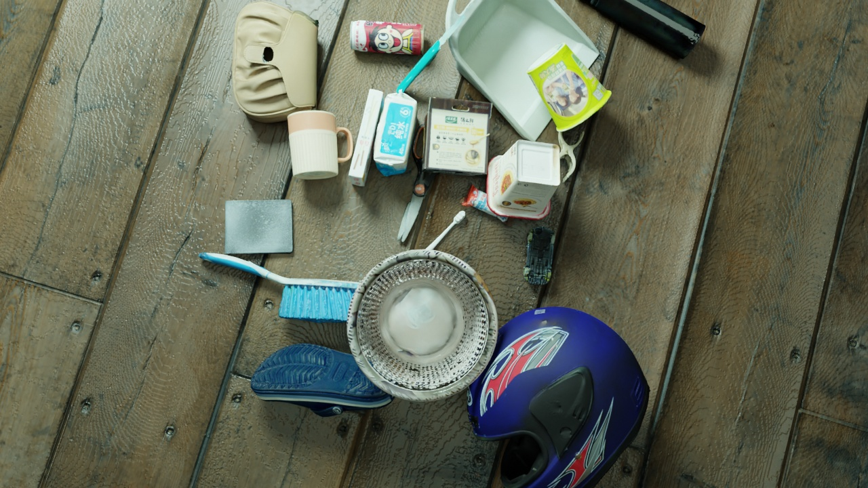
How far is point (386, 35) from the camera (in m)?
1.103
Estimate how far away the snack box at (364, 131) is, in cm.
109.7
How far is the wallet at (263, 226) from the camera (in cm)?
111.4
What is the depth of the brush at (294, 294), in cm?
109.1
